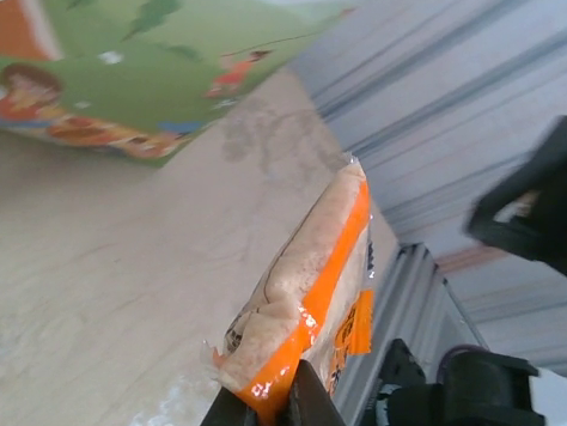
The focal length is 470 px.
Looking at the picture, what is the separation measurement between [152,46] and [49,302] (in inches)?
6.86

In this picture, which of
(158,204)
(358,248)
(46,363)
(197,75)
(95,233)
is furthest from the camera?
(158,204)

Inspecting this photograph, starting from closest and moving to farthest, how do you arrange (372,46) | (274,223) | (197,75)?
1. (197,75)
2. (274,223)
3. (372,46)

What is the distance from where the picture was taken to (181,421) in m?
0.326

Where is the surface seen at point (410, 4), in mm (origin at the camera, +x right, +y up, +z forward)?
(161, 264, 596)

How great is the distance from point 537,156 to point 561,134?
0.019 metres

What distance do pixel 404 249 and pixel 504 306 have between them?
0.181 metres

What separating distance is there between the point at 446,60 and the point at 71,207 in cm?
49.9

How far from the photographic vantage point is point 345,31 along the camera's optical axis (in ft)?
2.113

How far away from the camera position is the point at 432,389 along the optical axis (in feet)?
1.453

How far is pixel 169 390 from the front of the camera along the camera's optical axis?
1.075ft

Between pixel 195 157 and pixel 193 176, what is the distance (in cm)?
2.2

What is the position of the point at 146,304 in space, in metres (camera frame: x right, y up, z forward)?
(-0.101, -0.068, 0.339)

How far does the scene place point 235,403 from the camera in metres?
0.072

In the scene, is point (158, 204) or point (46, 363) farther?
point (158, 204)

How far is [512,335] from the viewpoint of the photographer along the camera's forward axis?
753mm

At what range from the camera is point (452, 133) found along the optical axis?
0.649 m

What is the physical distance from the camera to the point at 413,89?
0.642 meters

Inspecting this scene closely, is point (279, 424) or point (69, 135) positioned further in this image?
point (69, 135)

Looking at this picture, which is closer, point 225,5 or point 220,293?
point 225,5

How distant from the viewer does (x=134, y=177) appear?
0.373 m

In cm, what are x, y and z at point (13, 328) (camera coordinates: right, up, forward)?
(-16.0, -6.8, 26.7)
